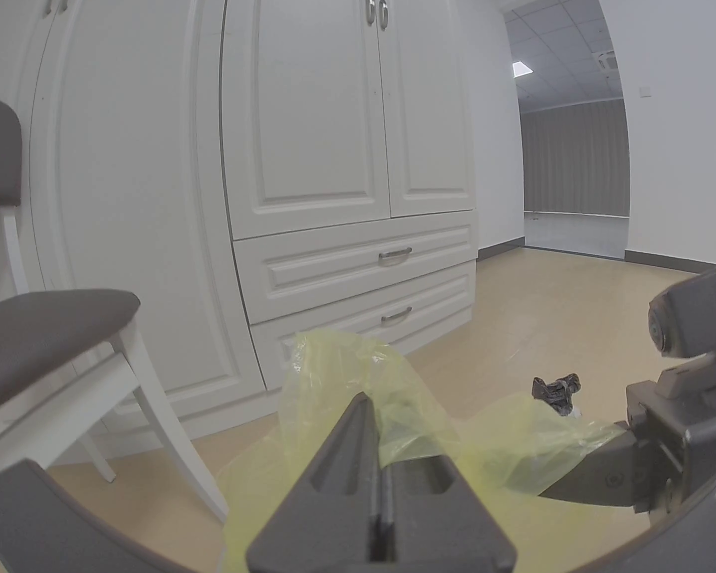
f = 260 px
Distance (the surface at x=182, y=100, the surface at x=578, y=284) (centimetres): 181.2
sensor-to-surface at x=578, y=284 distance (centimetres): 116.5
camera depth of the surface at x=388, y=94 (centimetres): 57.4
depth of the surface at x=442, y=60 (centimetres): 62.9
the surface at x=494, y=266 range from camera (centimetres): 170.8
